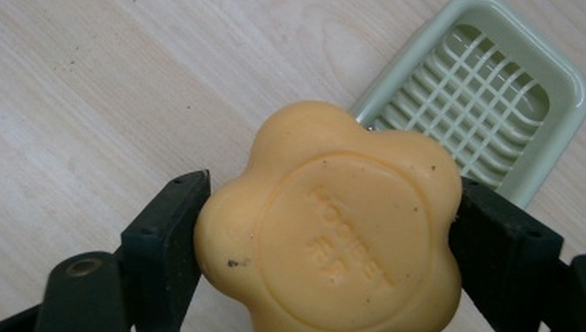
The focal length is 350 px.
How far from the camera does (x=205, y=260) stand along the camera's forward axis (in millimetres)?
76

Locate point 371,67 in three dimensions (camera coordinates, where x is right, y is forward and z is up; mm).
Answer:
(42, 187, 52)

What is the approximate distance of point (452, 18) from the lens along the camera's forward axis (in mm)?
162

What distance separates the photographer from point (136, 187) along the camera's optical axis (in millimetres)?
161

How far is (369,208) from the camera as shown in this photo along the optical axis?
7.2 cm

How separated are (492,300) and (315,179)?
0.04 metres

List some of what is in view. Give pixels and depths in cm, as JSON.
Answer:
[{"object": "orange flower-shaped soap", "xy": [331, 232], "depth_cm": 7.3}, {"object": "pale green soap dish", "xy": [484, 90], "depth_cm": 18.3}]

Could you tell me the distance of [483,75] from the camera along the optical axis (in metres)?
0.18

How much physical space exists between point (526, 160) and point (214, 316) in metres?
0.17

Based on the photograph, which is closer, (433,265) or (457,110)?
(433,265)

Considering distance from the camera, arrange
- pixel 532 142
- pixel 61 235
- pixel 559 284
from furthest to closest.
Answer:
pixel 532 142 > pixel 61 235 > pixel 559 284

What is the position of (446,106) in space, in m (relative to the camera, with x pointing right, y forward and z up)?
(0.080, 0.181, 0.031)

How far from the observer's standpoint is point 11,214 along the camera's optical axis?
0.15m

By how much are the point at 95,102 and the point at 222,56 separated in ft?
0.21

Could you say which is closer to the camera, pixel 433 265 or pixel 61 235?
pixel 433 265

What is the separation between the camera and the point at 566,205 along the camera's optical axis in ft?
0.64

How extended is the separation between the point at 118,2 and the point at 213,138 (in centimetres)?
8.2

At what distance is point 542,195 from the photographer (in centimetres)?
19.3
